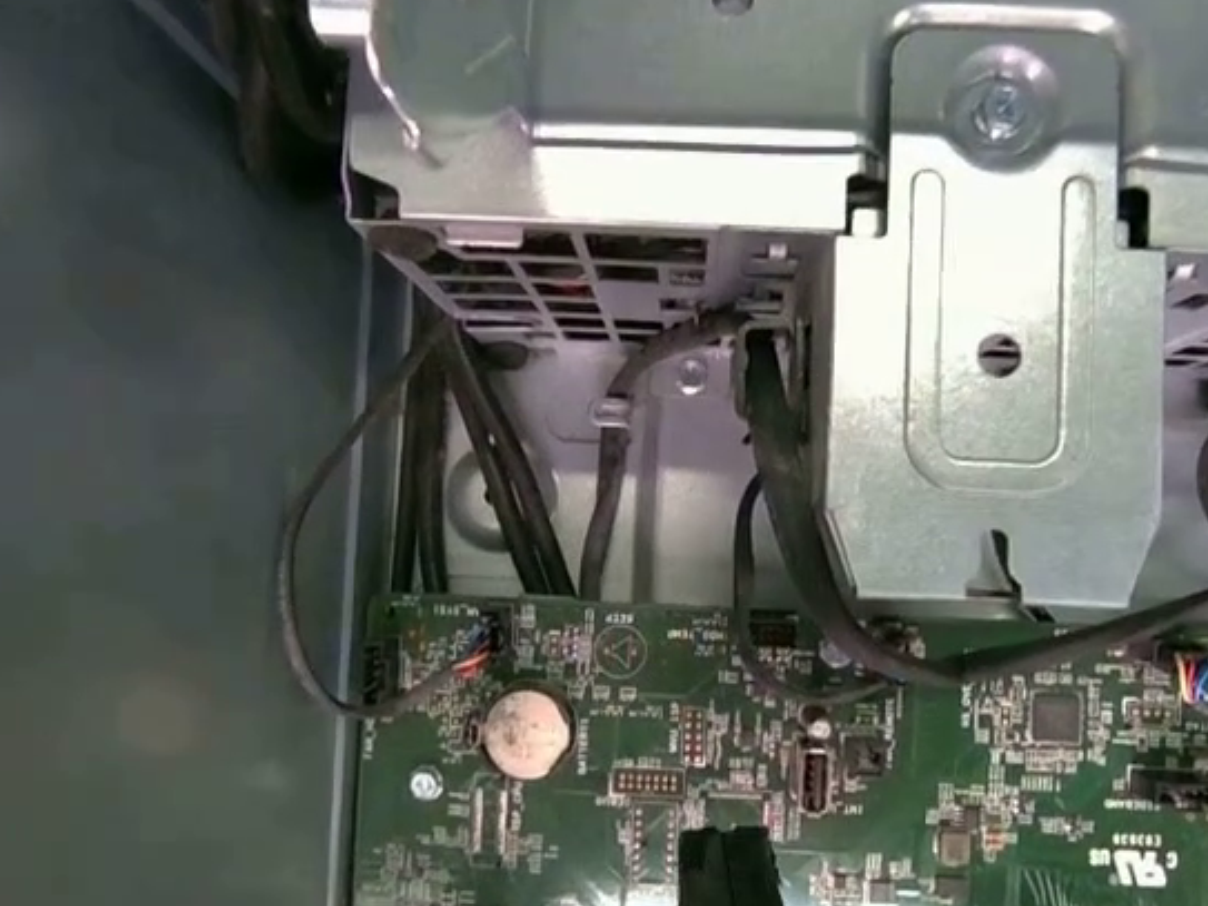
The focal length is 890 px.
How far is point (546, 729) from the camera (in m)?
0.20
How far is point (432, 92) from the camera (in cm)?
8.3
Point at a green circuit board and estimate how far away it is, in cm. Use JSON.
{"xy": [1062, 813], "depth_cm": 20.3}
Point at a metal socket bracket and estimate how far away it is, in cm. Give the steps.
Location: (988, 346)
Endpoints: (983, 555), (995, 8)
Apparent span = sqrt((995 - 983)**2 + (555 - 8)**2) = 547 px
Real span ~ 7.9 cm
Depth = focal length * real span / apparent span = 890 * 7.9 / 547 = 12.9 cm
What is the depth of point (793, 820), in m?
0.20
